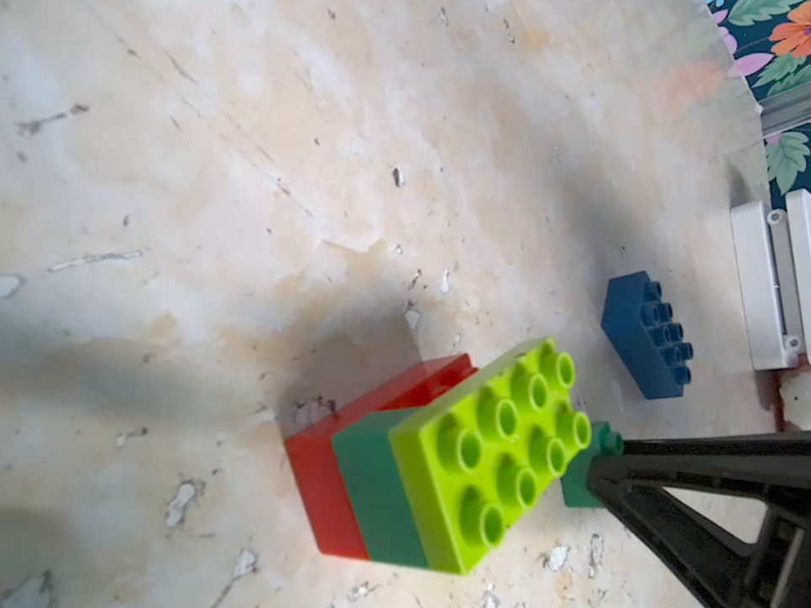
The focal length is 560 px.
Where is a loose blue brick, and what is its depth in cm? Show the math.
Location: (648, 331)
Opposite edges: (615, 278), (679, 397)
Size in pixels = sqrt((679 - 615)**2 + (397 - 278)**2) = 135 px
Physical size ~ 7.3 cm
Distance = focal length * physical size / size in pixels = 560 * 7.3 / 135 = 30.3 cm
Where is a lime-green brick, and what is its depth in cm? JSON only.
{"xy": [490, 453], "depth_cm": 12.8}
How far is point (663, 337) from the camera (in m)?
0.288
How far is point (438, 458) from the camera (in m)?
0.119
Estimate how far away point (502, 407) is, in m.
0.131
